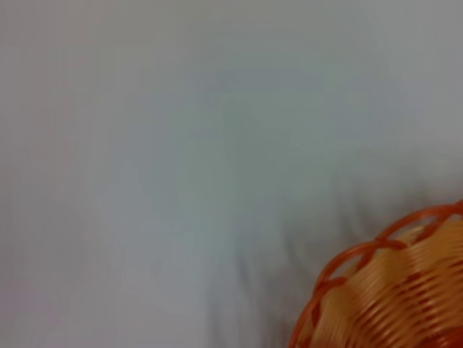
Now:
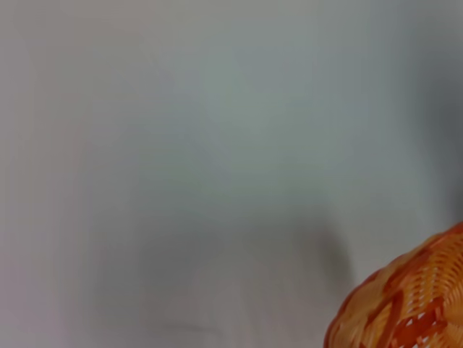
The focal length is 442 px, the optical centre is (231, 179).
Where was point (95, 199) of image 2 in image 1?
[284, 212]
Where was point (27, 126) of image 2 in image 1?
[203, 135]
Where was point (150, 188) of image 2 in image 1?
[350, 193]
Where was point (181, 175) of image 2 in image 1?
[389, 173]
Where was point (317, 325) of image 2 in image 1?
out of view
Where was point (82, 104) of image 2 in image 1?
[258, 101]
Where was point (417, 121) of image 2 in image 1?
out of view
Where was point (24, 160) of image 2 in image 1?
[204, 173]
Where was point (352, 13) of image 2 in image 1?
out of view
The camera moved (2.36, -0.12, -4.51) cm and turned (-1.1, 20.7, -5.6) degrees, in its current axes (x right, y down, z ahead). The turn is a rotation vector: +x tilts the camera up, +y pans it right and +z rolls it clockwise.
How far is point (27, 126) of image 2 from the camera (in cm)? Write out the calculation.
In image 1: (203, 135)
Lens distortion: small
With the camera's turn undone = (203, 135) rotated by (1.1, -20.7, 5.6) degrees = (37, 111)
Shift in y = 111 − 126 = -15 px
Pixels from centre = 111 − 179 = -68 px
Depth = (focal length × move down − pixels from centre × move ahead) ÷ shift = (442 × (-0.12) − (-68) × (-4.51)) ÷ (-15) = (-53.04 − 306.68) ÷ (-15) = -359.72 ÷ (-15) = 24.0 cm
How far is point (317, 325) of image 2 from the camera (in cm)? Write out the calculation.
In image 1: out of view, so can't triangulate
Depth ≈ 25.6 cm
